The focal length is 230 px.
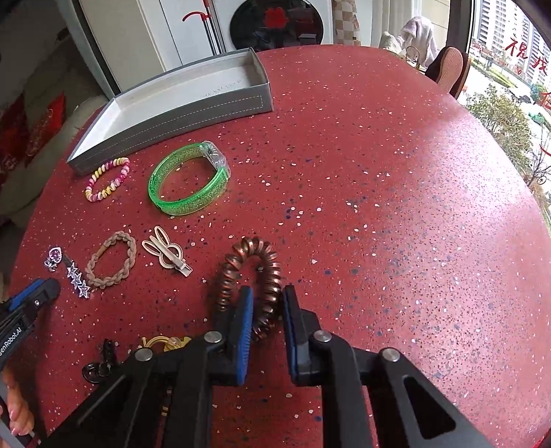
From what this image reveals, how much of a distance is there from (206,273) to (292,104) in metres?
0.213

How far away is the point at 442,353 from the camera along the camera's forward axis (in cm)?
9.6

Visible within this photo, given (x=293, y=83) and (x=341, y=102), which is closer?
(x=341, y=102)

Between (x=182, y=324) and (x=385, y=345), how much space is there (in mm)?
126

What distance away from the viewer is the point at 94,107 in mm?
718

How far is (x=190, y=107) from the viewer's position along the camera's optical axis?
0.211 m

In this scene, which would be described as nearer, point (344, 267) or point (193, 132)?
point (344, 267)

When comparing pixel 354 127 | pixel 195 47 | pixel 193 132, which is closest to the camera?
pixel 354 127

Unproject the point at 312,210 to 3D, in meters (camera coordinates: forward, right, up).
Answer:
(0.161, 0.027, 0.009)

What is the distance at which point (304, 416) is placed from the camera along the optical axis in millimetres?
91

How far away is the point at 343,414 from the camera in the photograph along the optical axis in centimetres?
4.1

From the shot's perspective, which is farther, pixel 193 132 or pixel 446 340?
pixel 193 132

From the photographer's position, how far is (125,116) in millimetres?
316

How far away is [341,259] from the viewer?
139mm

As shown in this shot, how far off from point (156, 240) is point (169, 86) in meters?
0.352

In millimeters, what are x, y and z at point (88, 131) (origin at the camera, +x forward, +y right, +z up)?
(256, -305, 159)

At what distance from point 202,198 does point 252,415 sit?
0.152 meters

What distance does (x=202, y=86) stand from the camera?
311mm

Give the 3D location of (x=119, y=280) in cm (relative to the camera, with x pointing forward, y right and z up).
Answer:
(14.3, -12.2, -4.2)

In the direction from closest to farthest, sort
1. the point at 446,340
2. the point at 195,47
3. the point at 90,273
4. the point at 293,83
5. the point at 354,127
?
1. the point at 446,340
2. the point at 90,273
3. the point at 354,127
4. the point at 293,83
5. the point at 195,47

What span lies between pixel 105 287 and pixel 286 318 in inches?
6.09

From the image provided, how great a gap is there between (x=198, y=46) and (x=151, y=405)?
1.441 metres

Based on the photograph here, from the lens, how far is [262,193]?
175 mm
